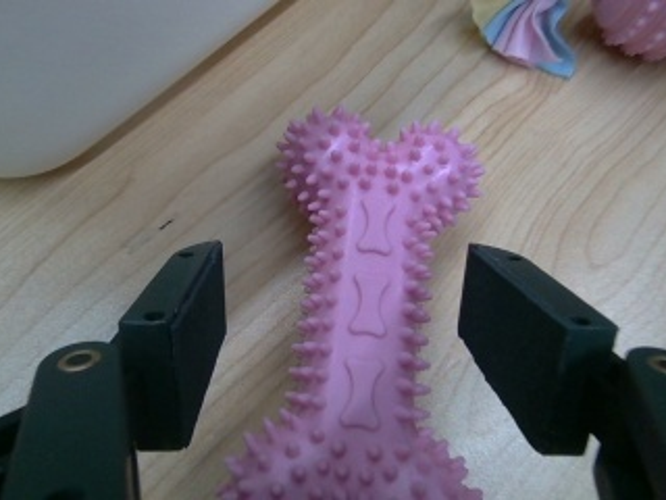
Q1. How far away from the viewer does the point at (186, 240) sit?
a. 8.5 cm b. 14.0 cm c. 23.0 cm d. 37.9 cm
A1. b. 14.0 cm

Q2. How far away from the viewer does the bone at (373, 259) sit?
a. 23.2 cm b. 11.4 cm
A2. b. 11.4 cm

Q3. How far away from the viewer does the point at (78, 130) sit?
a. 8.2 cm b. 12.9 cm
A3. b. 12.9 cm

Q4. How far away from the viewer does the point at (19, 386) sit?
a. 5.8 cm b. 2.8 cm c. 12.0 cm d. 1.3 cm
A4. c. 12.0 cm

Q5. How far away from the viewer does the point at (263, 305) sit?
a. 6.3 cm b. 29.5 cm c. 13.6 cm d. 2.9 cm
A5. c. 13.6 cm

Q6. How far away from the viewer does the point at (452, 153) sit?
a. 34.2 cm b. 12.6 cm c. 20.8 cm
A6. b. 12.6 cm

